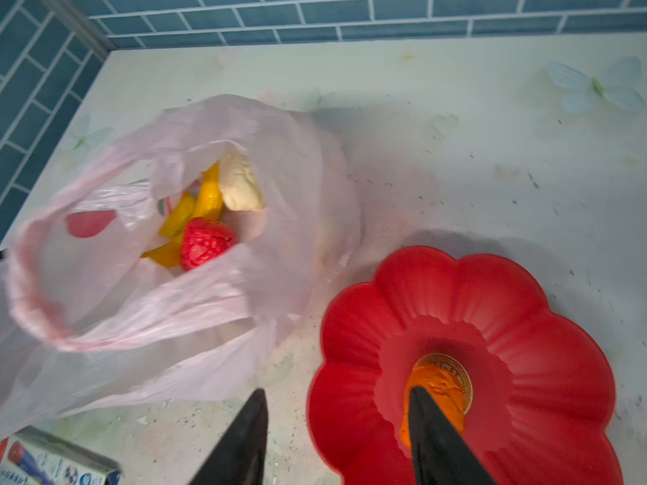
(1) Check whether the yellow banana at [208, 195] sits less than 20 in away from the jaw tips.
A. No B. Yes
Solution: B
